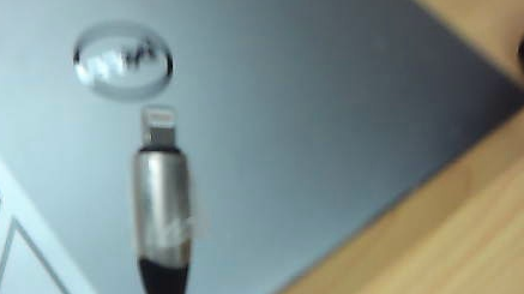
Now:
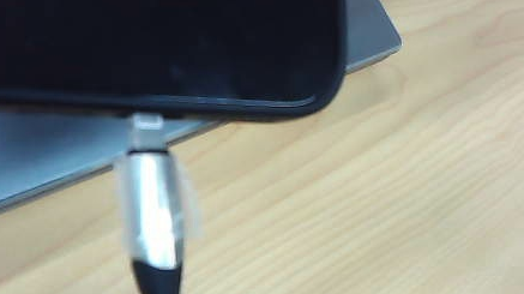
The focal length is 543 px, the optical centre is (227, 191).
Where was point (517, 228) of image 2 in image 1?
out of view
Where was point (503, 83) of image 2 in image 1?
out of view
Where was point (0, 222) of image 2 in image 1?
out of view
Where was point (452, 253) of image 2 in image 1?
out of view
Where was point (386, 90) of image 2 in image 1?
out of view
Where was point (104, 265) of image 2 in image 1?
out of view
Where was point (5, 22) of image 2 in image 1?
moved
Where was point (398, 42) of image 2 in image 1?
out of view
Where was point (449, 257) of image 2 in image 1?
out of view
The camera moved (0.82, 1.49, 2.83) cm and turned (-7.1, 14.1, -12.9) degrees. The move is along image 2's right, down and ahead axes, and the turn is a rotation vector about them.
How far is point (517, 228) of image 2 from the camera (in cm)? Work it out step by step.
Same point in image 1: out of view, so can't triangulate
Estimated depth ≈ 28.9 cm
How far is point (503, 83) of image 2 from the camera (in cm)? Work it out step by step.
Same point in image 1: out of view, so can't triangulate
Estimated depth ≈ 33.4 cm
